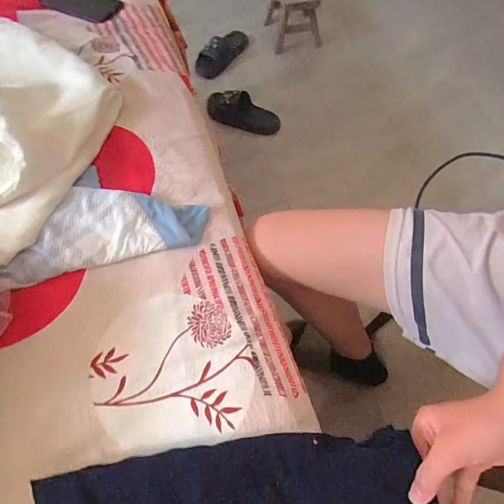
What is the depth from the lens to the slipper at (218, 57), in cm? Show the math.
Opposite edges: (197, 74), (241, 31)
True size across the line of sight ~ 23.6 cm
Size in the image = sqrt((241 - 197)**2 + (74 - 31)**2) = 62 px
Focal length ~ 350 px
Distance from the camera = focal length * true size / size in the image = 350 * 23.6 / 62 = 133.2 cm
